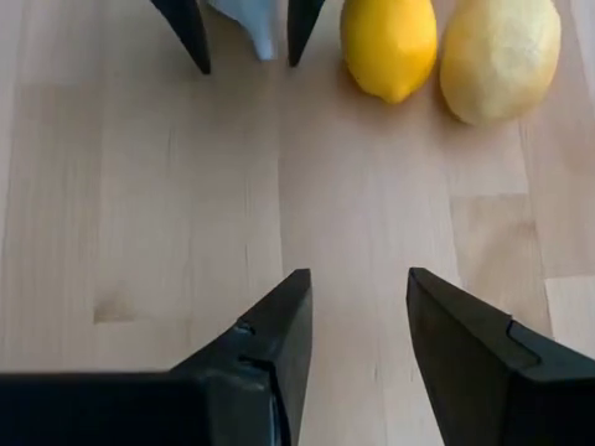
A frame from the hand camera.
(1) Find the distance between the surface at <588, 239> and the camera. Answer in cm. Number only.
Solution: 21.4
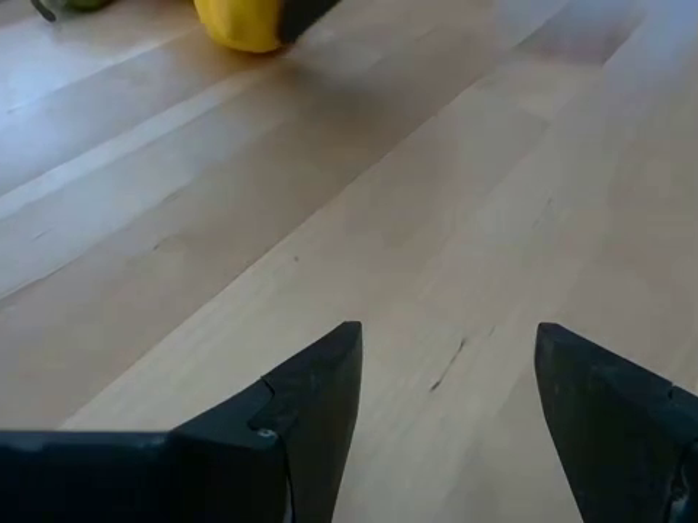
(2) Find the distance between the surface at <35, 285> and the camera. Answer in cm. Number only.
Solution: 15.9
